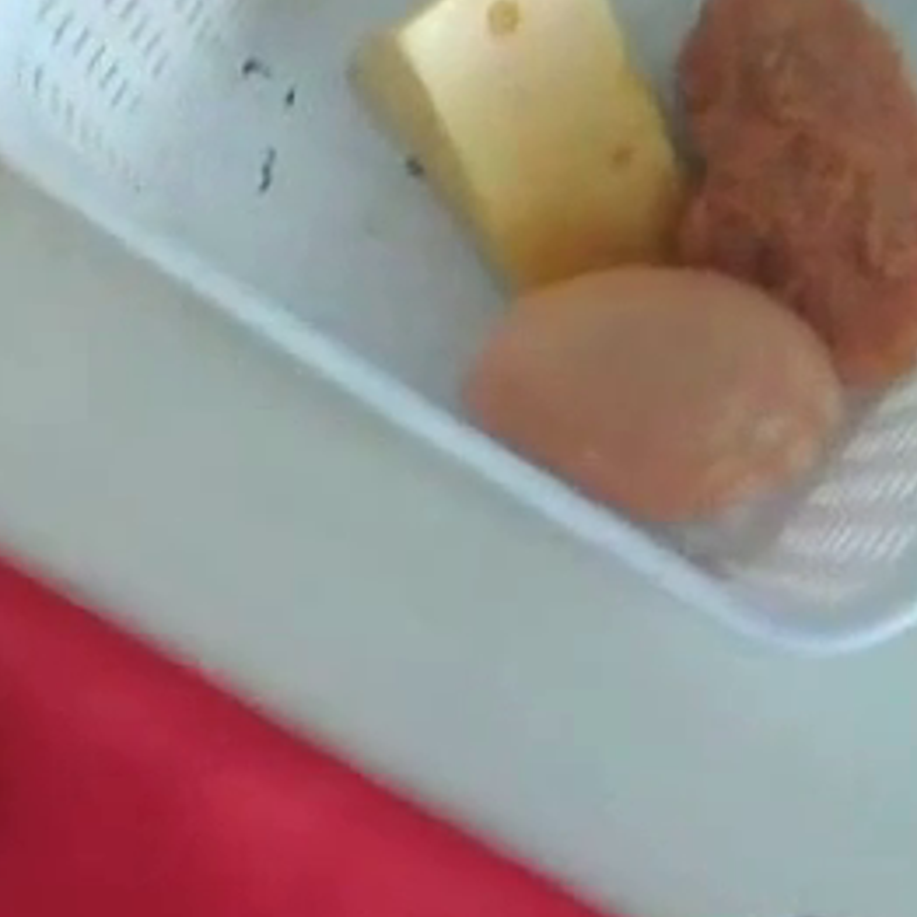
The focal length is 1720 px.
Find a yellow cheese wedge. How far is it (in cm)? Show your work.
Location: (512, 92)
Edge pixels: (447, 195), (632, 69)
Span in the image = √((632 - 447)² + (195 - 69)²) = 224 px
Real span ≈ 3.5 cm
Distance = focal length · real span / span in the image = 1720 · 3.5 / 224 = 26.9 cm
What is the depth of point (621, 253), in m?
0.289
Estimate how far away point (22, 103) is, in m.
0.240
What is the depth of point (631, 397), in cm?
26.4
